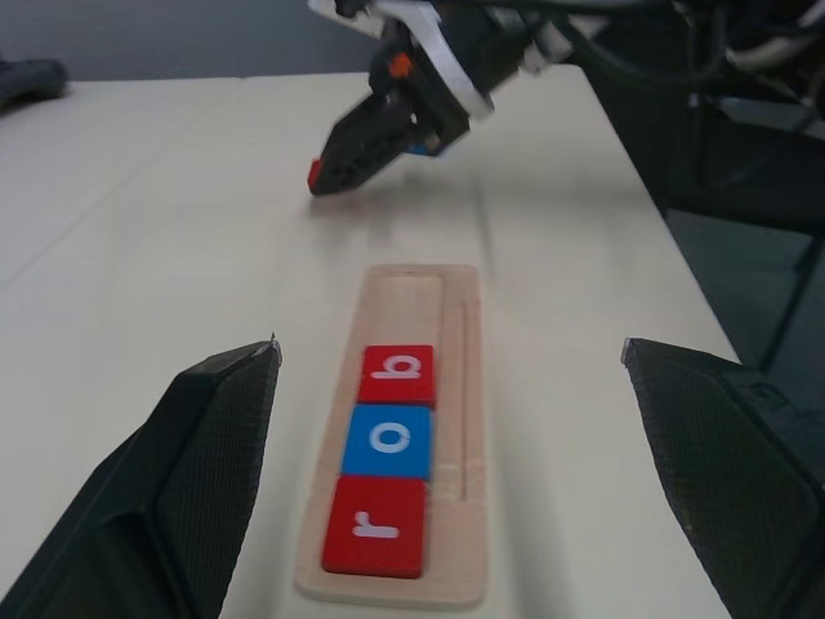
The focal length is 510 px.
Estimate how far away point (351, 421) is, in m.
0.192
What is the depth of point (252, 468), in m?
0.087
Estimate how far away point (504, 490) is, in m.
0.178
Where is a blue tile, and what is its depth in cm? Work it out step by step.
Pixel: (391, 437)
Endpoints: (349, 438), (431, 443)
Span in the image = √((431 - 349)² + (443 - 438)²) = 82 px
True span ≈ 3.0 cm
Distance from the camera = focal length × true span / span in the image = 510 × 3.0 / 82 = 18.7 cm
